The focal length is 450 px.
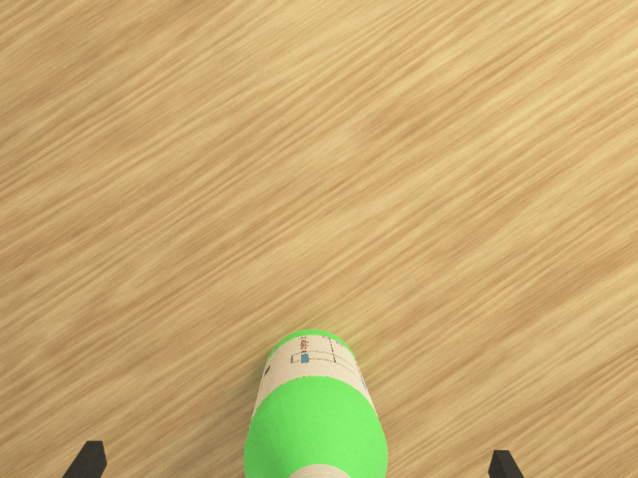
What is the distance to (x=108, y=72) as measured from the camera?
273 mm

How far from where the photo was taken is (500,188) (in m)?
0.29

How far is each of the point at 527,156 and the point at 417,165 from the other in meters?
0.07

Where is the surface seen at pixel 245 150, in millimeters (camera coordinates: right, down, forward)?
(-46, -55, 279)

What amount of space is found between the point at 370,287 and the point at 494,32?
179 mm

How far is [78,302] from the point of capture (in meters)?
0.28

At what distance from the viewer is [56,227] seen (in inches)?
10.88

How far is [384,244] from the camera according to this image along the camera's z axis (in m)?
0.28

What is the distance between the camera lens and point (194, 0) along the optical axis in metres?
0.27

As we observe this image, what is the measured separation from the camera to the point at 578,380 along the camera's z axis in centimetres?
29.3

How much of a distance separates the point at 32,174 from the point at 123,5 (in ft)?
0.39

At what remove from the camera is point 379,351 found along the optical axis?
11.31 inches

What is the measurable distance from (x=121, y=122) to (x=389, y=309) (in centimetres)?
20.4

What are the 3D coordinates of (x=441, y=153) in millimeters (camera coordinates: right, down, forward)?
(78, -54, 283)

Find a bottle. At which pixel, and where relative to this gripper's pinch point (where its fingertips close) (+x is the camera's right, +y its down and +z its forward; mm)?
(314, 414), offset (3, 9, 52)
